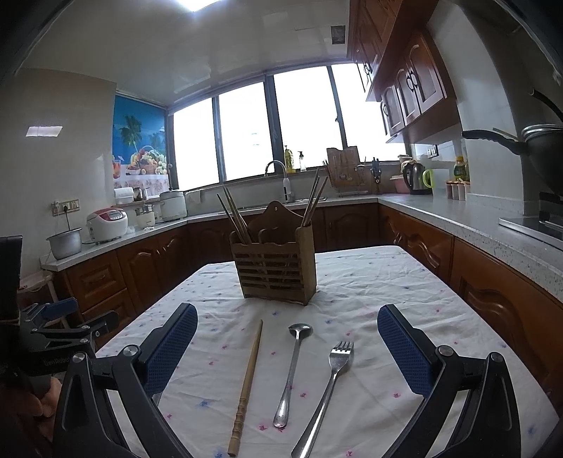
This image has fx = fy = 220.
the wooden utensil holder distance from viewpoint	36 centimeters
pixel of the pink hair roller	no pink hair roller in view
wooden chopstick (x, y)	(248, 384)
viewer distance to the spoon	22 centimeters
